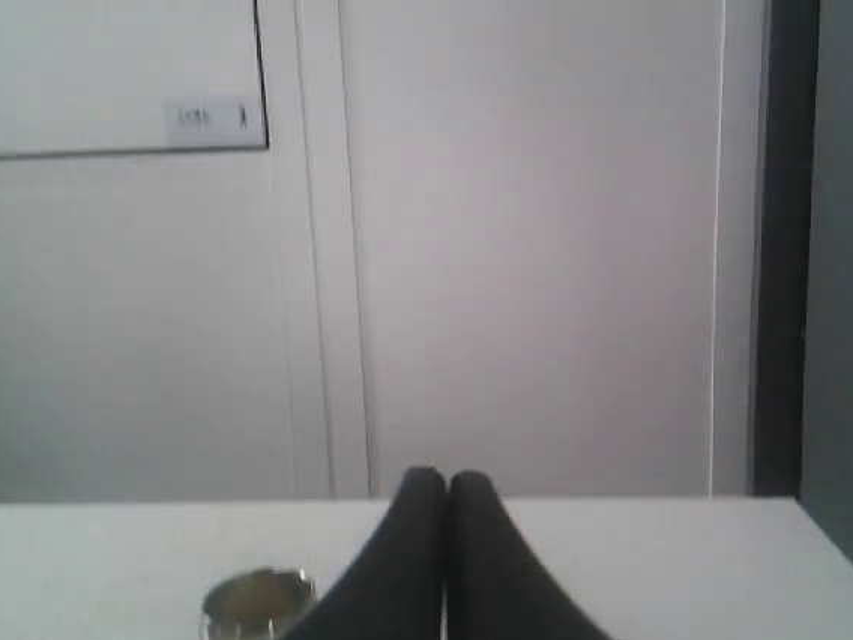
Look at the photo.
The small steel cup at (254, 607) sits 0.42 meters from the gripper's fingertips.
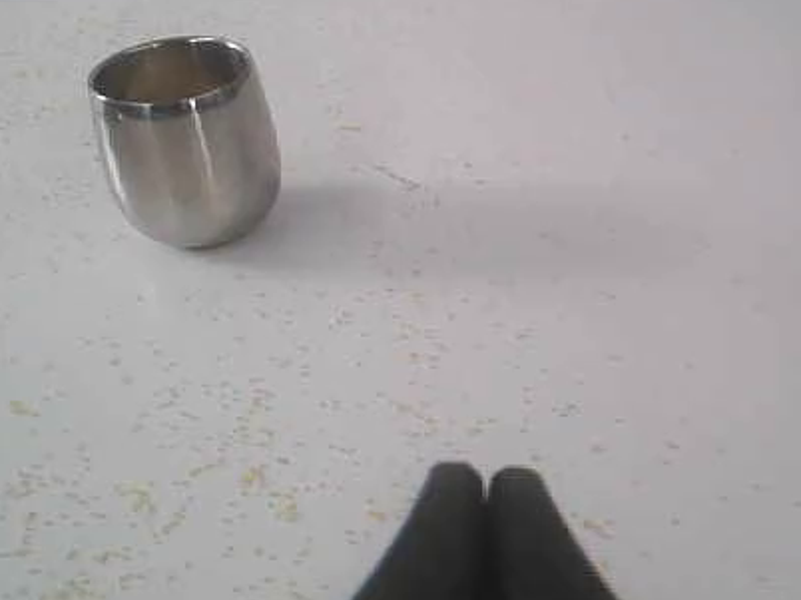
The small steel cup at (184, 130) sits 0.32 meters from the gripper's fingertips.
